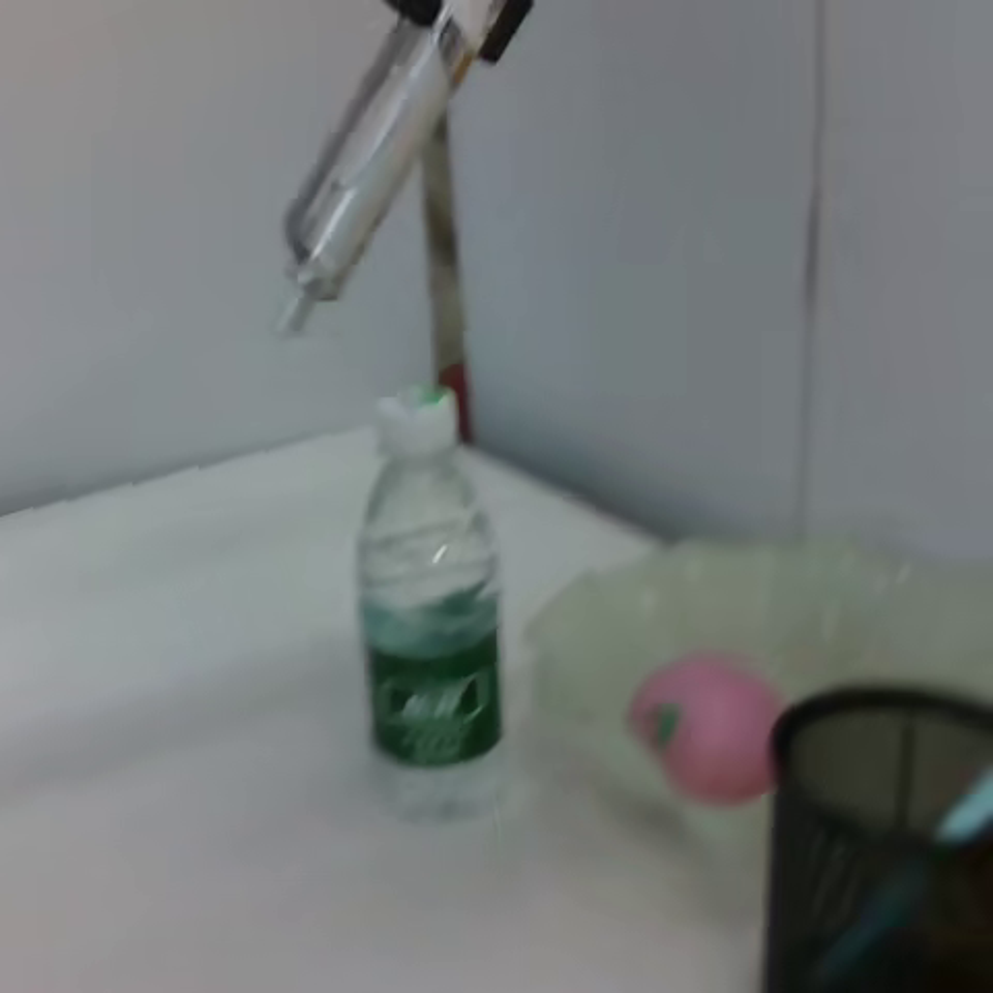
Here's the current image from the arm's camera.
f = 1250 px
The object referred to as the bottle at (429, 594) is roughly 18.3 centimeters long.
Side to side, the width of the bottle at (429, 594) is about 5.6 centimeters.
In terms of distance to the camera, between the bottle at (429, 594) and the pen holder at (880, 909) the larger belongs to the bottle.
The actual distance between the bottle at (429, 594) and the pen holder at (880, 909) is close to 20.1 centimeters.
